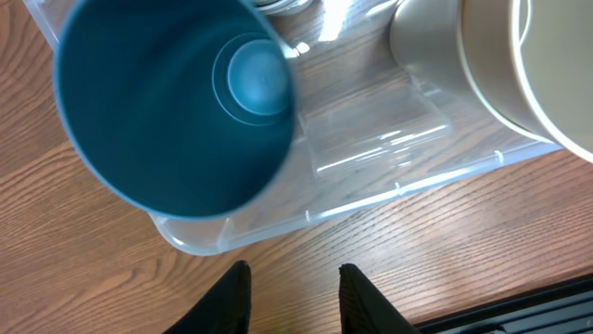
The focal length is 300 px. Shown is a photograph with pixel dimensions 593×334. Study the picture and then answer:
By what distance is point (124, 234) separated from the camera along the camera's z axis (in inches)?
13.60

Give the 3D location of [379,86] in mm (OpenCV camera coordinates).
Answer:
(72, -72, 266)

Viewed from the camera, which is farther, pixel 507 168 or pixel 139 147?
pixel 507 168

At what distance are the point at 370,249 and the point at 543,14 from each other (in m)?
0.244

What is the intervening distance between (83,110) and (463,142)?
287 mm

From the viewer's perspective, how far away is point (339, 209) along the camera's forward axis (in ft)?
0.531

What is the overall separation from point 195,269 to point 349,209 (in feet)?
0.867

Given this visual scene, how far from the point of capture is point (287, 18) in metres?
0.252

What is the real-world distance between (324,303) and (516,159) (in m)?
0.280

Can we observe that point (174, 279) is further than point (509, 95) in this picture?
Yes

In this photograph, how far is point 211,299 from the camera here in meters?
0.068

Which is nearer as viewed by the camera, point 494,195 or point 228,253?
point 494,195

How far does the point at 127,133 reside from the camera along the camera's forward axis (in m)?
0.136

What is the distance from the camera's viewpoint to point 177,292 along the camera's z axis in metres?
0.370

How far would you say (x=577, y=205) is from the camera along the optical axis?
28.9cm

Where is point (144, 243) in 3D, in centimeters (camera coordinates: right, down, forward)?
(-17.9, 8.7, 34.8)

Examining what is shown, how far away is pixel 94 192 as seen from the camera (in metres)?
0.329

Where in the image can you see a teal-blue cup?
(177, 103)
